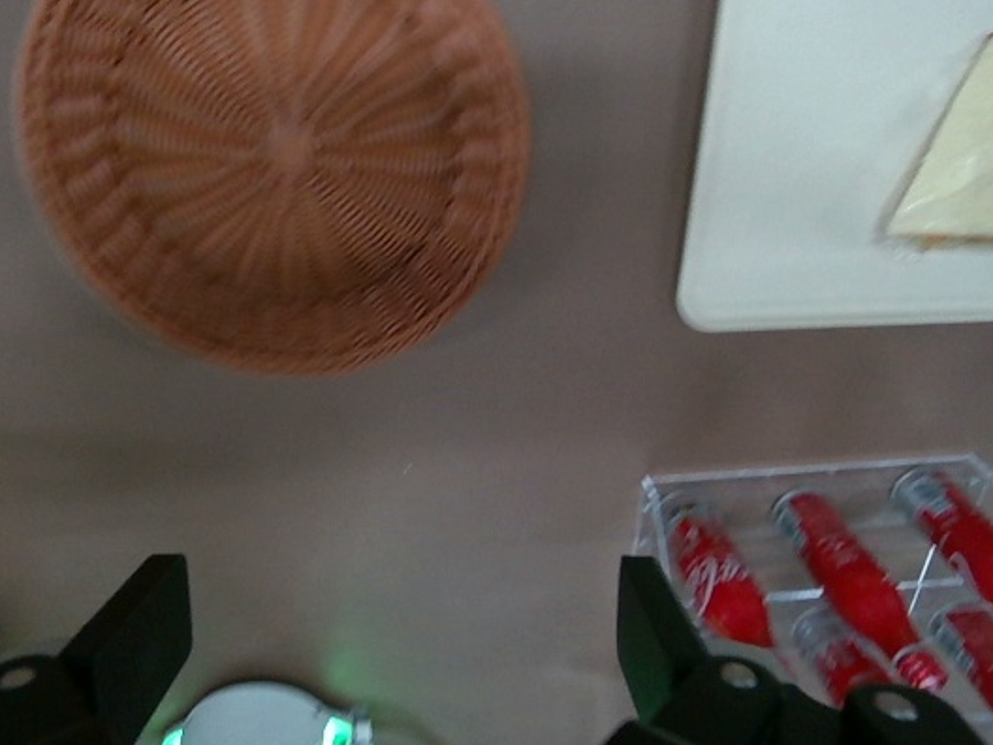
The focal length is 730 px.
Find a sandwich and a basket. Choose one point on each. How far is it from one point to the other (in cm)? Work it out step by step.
Sandwich: pixel (988, 174), depth ≈ 53.0 cm
Basket: pixel (273, 119), depth ≈ 46.1 cm
Offset across the image ≈ 50.5 cm
Depth offset = 53.0 - 46.1 = 6.9 cm
Distance = √(offset across the image² + depth offset²) = √(50.5² + 6.9²) = 51.0 cm
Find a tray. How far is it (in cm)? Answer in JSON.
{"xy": [798, 153], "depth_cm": 51.1}
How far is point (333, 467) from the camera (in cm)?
60.4
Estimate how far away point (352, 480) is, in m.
0.611
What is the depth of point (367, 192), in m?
0.486
